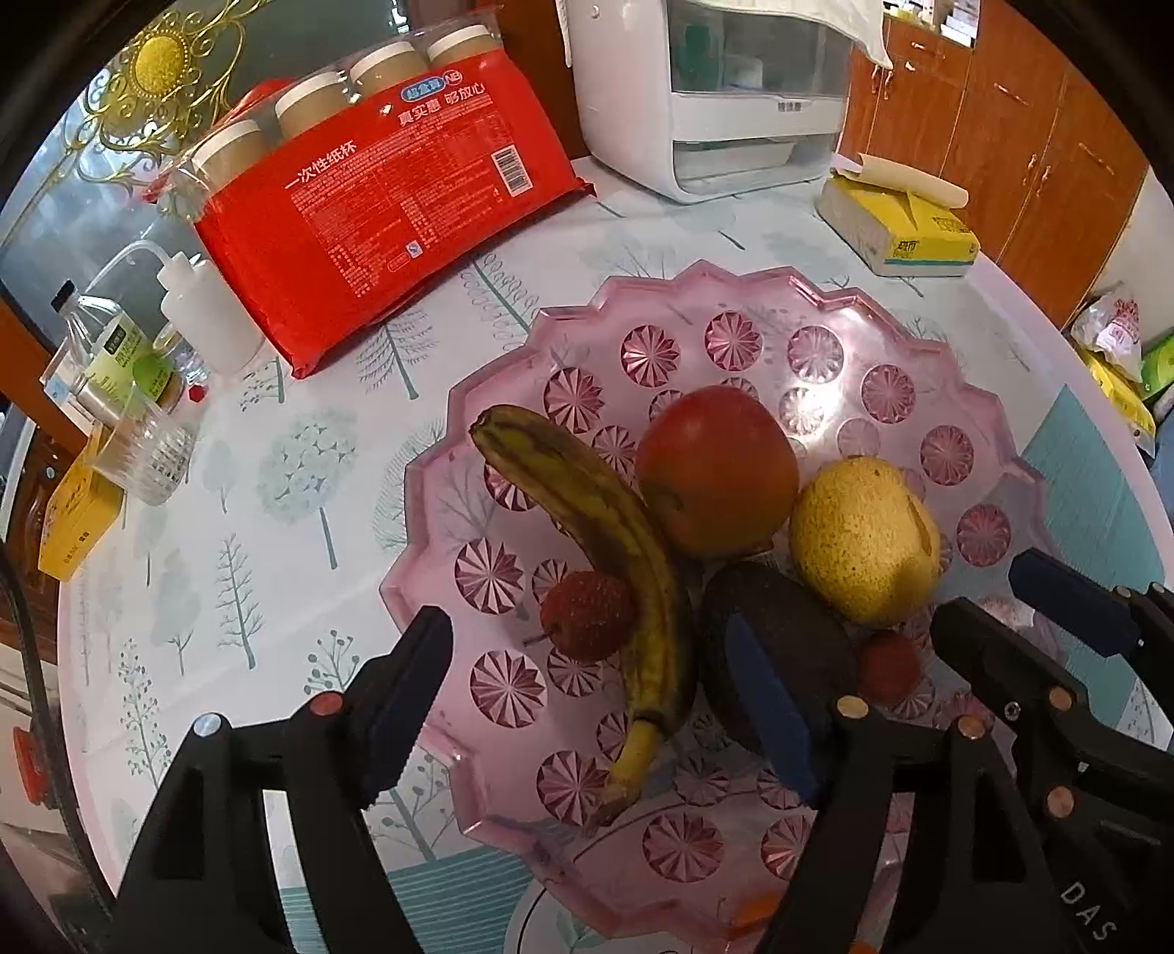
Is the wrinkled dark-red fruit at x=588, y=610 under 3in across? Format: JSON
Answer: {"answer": true}
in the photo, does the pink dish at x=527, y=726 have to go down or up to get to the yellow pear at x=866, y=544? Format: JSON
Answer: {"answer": "up"}
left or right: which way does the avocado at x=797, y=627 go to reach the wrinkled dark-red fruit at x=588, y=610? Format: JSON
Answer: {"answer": "left"}
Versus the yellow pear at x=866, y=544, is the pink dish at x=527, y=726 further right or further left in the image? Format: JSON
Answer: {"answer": "left"}
